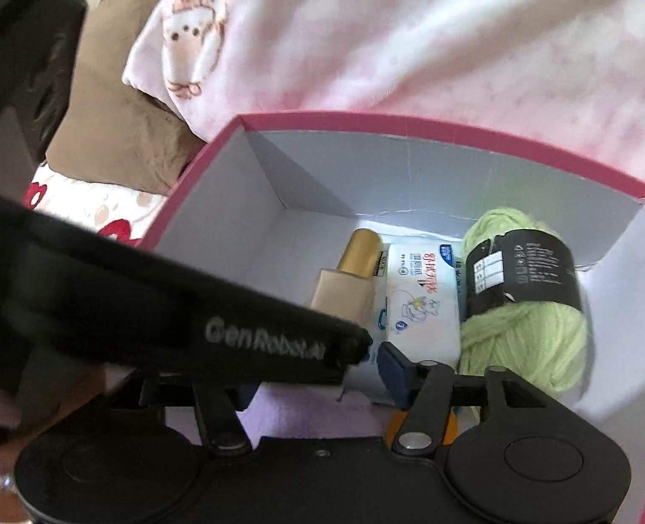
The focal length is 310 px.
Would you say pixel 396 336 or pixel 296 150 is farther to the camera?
pixel 296 150

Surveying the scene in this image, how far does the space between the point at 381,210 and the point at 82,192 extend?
503 millimetres

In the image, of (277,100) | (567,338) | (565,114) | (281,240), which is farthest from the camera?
(281,240)

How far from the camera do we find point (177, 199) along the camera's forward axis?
6.78 inches

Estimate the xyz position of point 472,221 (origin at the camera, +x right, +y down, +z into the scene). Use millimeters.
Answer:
(105, -30, 202)

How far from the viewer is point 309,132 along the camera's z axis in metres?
0.19

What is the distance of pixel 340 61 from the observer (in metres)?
0.18

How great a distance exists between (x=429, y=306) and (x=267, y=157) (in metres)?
0.16

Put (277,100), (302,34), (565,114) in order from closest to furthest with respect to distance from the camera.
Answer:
(565,114) → (302,34) → (277,100)

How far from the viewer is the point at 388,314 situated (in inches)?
7.04

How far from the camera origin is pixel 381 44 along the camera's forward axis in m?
0.17

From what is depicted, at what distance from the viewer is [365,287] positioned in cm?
14.4

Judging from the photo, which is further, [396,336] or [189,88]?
[189,88]

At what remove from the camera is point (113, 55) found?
0.866 ft

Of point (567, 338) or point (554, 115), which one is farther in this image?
point (554, 115)

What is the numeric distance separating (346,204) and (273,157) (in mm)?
68

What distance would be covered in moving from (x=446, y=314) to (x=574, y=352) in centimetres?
7.8

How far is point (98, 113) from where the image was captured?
0.32 meters

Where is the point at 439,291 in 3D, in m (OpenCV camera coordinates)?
(0.069, 0.017, 0.177)

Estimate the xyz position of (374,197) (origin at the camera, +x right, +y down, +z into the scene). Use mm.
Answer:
(39, -48, 229)

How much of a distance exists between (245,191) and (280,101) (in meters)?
0.07

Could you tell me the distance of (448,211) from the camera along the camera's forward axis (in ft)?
0.68
